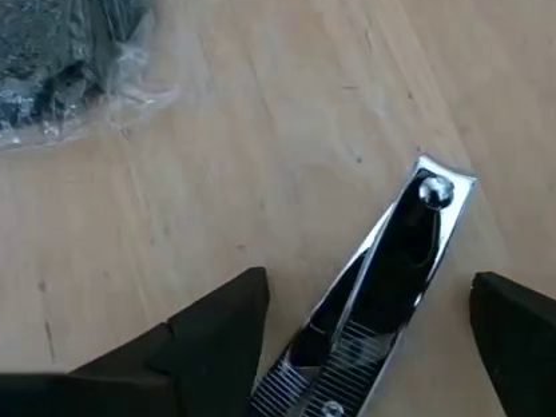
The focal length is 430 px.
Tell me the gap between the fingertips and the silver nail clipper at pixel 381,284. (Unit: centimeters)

1.2 centimetres.

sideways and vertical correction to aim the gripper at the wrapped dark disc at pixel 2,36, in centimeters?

8.8 centimetres to the left, 5.9 centimetres up.

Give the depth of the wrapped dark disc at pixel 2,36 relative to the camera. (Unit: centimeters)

10.3 centimetres.

